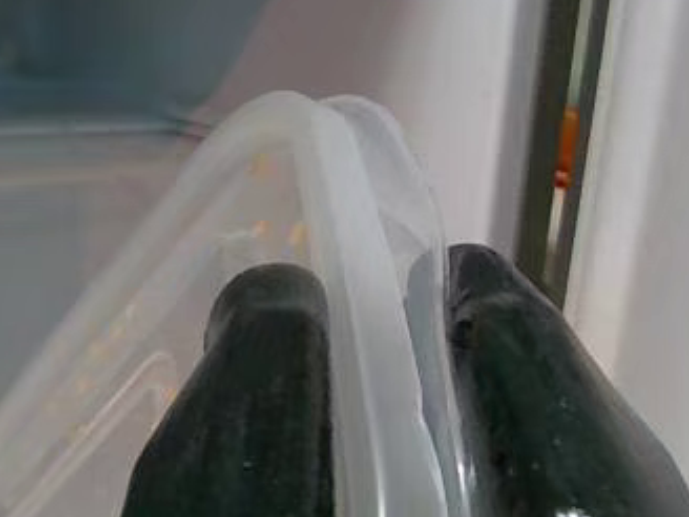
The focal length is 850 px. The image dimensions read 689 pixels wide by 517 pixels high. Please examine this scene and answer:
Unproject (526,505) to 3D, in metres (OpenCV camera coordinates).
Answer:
(0.013, 0.017, 0.062)

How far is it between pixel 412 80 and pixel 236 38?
0.362 ft

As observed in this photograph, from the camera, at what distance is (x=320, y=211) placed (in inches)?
3.77

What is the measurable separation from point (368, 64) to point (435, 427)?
0.926ft

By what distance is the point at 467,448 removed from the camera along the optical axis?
2.81 inches

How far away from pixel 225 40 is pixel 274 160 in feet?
0.96

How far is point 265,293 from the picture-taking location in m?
0.08

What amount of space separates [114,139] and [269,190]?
0.928ft

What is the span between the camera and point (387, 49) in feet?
1.09

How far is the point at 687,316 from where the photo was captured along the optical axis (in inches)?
9.56

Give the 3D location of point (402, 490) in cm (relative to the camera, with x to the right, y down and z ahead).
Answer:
(0.5, 1.8, 6.9)

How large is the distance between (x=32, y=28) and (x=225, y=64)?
19.3 centimetres

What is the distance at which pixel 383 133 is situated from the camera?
4.50 inches

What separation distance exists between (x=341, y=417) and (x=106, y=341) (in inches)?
3.49

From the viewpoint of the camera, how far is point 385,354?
7.6 cm

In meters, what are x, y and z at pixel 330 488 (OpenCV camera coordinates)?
(-0.001, 0.017, 0.064)

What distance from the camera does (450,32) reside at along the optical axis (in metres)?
0.31

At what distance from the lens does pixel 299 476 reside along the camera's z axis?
0.06 meters
